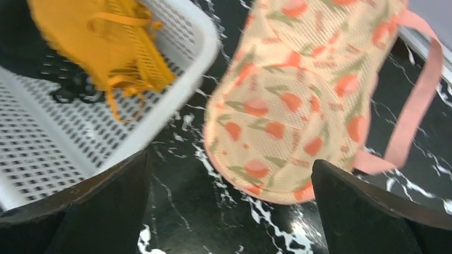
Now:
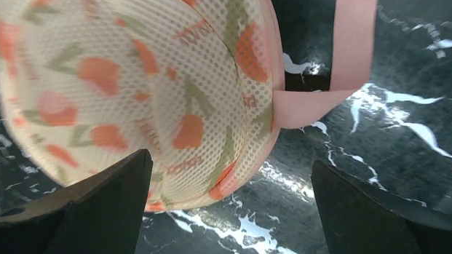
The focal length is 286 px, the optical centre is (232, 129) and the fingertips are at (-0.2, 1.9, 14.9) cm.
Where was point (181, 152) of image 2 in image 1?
[304, 154]
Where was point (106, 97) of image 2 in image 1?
[288, 111]
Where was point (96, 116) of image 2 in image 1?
[276, 117]
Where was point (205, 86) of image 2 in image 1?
[331, 130]
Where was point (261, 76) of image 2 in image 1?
[356, 139]
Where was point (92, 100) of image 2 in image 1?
[279, 110]
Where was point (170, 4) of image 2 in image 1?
[331, 92]
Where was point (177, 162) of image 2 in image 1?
[299, 158]
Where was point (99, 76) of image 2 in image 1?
[290, 102]
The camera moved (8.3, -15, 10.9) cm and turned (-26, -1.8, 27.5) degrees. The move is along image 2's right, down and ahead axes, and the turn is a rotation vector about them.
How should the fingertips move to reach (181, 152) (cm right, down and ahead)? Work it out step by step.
Same point in image 1: (304, 154)
Lens distortion: small
Without the rotation = (304, 154) rotated by (26, 1.8, -27.5) degrees = (291, -20)
Disparity in y = -20 − 152 = -172 px
Pixels from centre = -20 − 129 = -149 px
Depth = (focal length × move down − pixels from centre × move ahead) ÷ disparity = (286 × (-15) − (-149) × 10.9) ÷ (-172) = (-4290 − (-1624.1)) ÷ (-172) = -2665.9 ÷ (-172) = 15.5 cm
Right of the camera = (x − centre x) × depth ÷ focal length = (181 − 232) × 15.5 ÷ 286 = -2.8 cm
Down from the camera = (y − centre y) × depth ÷ focal length = (152 − 129) × 15.5 ÷ 286 = 1.2 cm
From the fingertips = (right, down, depth) − fingertips = (-2.8, 1.2, 15.5) − (-0.2, 1.9, 14.9) = (-2.6, -0.7, 0.6) cm
Would closing now pinch that exact spot? maybe
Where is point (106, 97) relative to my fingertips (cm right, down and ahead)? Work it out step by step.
Same point in image 1: (288, 111)
Lens distortion: small
Without the rotation = (288, 111) rotated by (26, 1.8, -27.5) degrees = (255, -61)
Disparity in y = -61 − 97 = -158 px
Pixels from centre = -61 − 129 = -190 px
Depth = (focal length × move down − pixels from centre × move ahead) ÷ disparity = (286 × (-15) − (-190) × 10.9) ÷ (-158) = (-4290 − (-2071)) ÷ (-158) = -2219 ÷ (-158) = 14.0 cm
Right of the camera = (x − centre x) × depth ÷ focal length = (106 − 232) × 14.0 ÷ 286 = -6.2 cm
Down from the camera = (y − centre y) × depth ÷ focal length = (97 − 129) × 14.0 ÷ 286 = -1.6 cm
From the fingertips = (right, down, depth) − fingertips = (-6.2, -1.6, 14.0) − (-0.2, 1.9, 14.9) = (-6.0, -3.5, -0.9) cm
Would closing now pinch that exact spot? no
